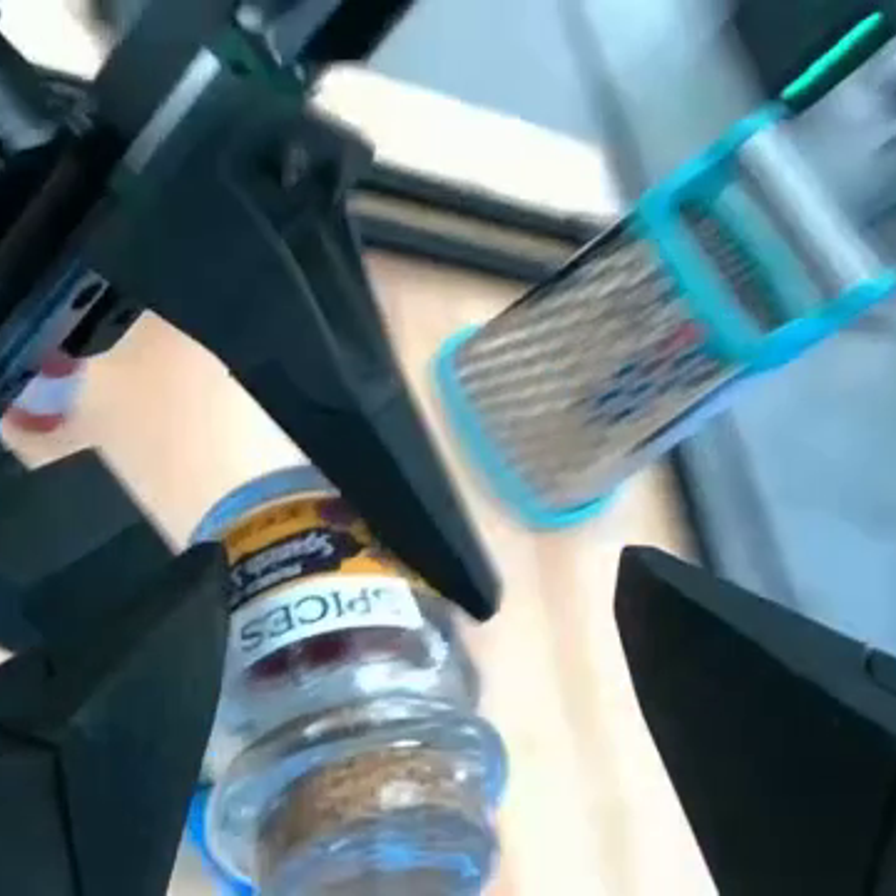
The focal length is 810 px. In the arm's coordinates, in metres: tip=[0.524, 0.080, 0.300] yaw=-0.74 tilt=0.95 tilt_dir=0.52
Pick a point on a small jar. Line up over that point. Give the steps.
Small jar: at (357, 750)
Going straight down, the gripper lands at: (419, 593)
Offset right in the image: about -0.012 m
Offset up in the image: about -0.023 m
Image right, in the arm's axes = (cos(yaw), sin(yaw)) = (cos(-0.74), sin(-0.74)) = (0.738, -0.674)
Image up, in the arm's axes = (-sin(yaw), cos(yaw)) = (0.674, 0.738)
Move = offset right * image right + offset up * image up = -0.012 * (0.738, -0.674) + (-0.023) * (0.674, 0.738) = (-0.024, -0.009) m
Goal = tip + move = (0.524, 0.080) + (-0.024, -0.009) = (0.500, 0.071) m
Length of the move = sqrt((-0.024)^2 + (-0.009)^2) = 0.026 m
Lined up to begin with (within 0.02 m)? 0.026 >= 0.02, so no
